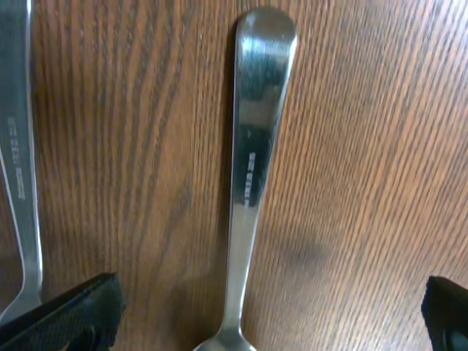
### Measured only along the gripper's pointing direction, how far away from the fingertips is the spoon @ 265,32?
Estimated 3.7 cm.

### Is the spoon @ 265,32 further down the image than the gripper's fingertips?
No.

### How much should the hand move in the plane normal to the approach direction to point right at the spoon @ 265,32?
Go 0.2 cm to the left and 7.0 cm up.

